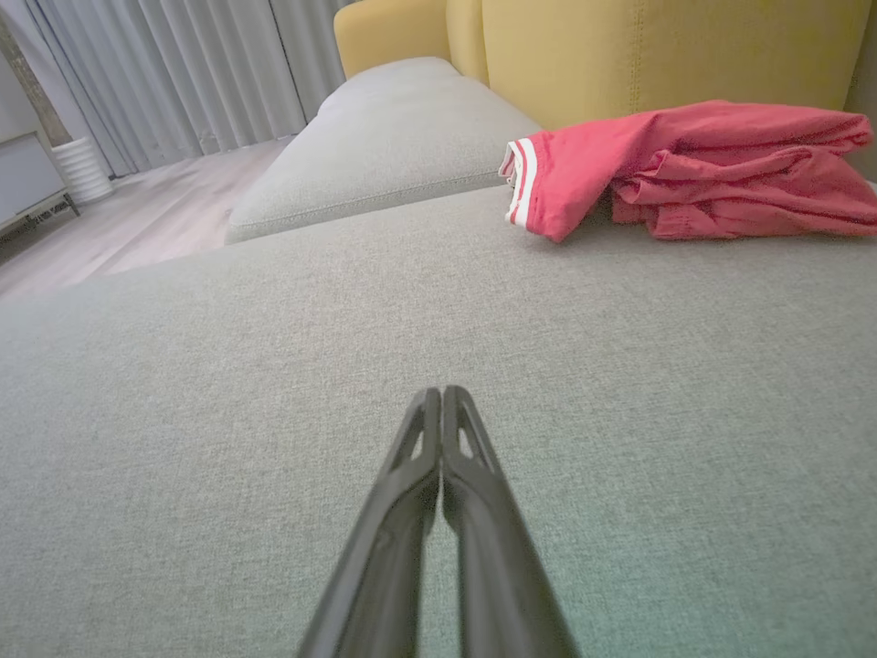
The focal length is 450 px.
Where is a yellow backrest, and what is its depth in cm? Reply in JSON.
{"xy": [592, 58], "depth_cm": 59.2}
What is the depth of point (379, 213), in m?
0.450
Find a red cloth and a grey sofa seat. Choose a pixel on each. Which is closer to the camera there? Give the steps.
Red cloth: pixel (722, 170), depth ≈ 25.3 cm
Grey sofa seat: pixel (401, 144), depth ≈ 73.5 cm
Compare the depths: 25.3 < 73.5
Closer to the camera: red cloth
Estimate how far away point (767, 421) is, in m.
0.182
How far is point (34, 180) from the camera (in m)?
2.447
